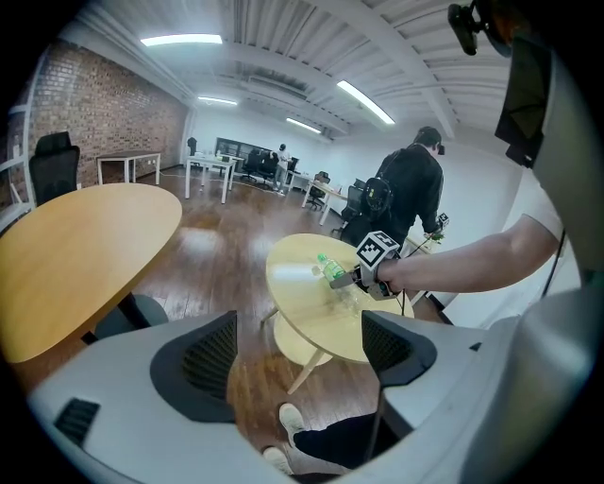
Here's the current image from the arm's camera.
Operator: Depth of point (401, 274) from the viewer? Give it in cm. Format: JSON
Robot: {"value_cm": 26.3}
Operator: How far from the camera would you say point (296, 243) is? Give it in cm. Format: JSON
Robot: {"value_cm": 62.0}
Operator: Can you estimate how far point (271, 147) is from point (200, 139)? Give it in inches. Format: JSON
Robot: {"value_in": 110.7}
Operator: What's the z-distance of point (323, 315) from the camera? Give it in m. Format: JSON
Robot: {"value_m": 0.344}
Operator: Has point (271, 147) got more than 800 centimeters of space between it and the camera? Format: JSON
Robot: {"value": false}
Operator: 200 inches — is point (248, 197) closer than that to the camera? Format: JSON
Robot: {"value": true}
